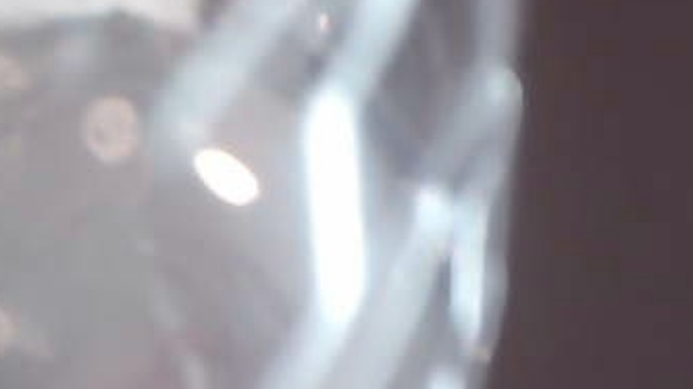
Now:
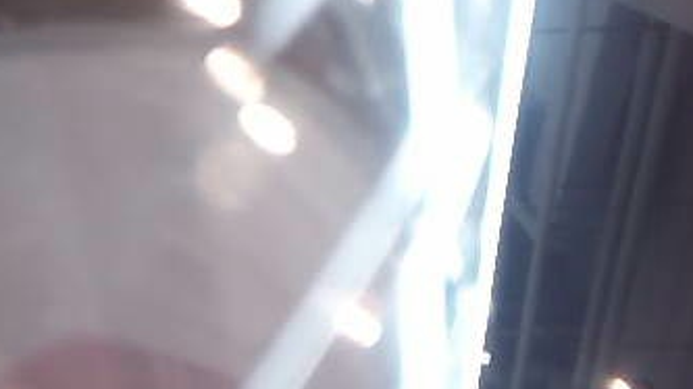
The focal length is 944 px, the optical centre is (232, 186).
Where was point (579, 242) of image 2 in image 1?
out of view
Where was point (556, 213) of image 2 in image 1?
out of view
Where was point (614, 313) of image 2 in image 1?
out of view
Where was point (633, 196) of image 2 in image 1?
out of view
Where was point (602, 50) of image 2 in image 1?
out of view
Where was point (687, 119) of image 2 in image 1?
out of view
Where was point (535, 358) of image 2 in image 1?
out of view
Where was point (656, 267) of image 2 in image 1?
out of view
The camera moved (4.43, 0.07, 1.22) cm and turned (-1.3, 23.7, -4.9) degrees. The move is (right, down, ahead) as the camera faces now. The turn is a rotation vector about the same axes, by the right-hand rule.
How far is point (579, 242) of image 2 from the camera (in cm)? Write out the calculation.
In image 1: out of view, so can't triangulate
Depth by eye: about 358.3 cm
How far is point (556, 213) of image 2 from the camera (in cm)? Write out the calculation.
In image 1: out of view, so can't triangulate
Depth by eye: about 349.7 cm
